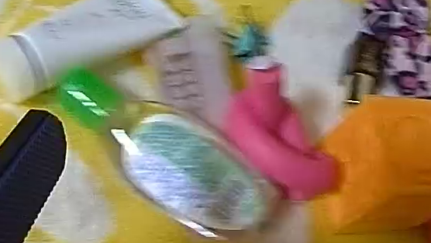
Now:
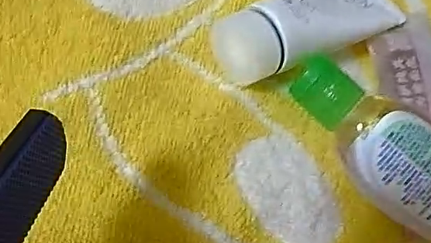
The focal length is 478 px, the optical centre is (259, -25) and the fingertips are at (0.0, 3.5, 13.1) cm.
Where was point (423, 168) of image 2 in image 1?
[177, 166]
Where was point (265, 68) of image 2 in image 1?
[28, 86]
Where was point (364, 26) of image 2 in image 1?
[132, 37]
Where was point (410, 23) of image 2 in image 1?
[193, 26]
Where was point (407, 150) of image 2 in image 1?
[160, 149]
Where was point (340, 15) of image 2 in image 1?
[103, 30]
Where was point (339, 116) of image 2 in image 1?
[100, 123]
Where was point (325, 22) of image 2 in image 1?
[85, 38]
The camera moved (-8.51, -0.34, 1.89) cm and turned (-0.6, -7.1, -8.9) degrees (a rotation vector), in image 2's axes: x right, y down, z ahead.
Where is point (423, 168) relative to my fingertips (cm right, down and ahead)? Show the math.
Match in image 1: (177, 166)
Lens distortion: too large to triangulate
Estimated depth ~ 16.5 cm
Right of the camera ~ 6.3 cm
Down from the camera ~ 7.4 cm
From the fingertips = (right, down, depth) - fingertips = (6.3, 7.4, 16.5) - (0.0, 3.5, 13.1) = (6.3, 3.9, 3.4) cm
Between the fingers? no
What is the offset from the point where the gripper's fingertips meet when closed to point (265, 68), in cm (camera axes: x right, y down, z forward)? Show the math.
Match in image 1: (28, 86)
Lens distortion: too large to triangulate
Estimated depth ~ 17.9 cm
Right of the camera = (x - centre x) * depth / focal length = (265 - 259) * 17.9 / 478 = 0.2 cm
Down from the camera = (y - centre y) * depth / focal length = (68 - (-25)) * 17.9 / 478 = 3.5 cm
From the fingertips = (right, down, depth) - fingertips = (0.2, 3.5, 17.9) - (0.0, 3.5, 13.1) = (0.2, 0.0, 4.8) cm
Between the fingers? no
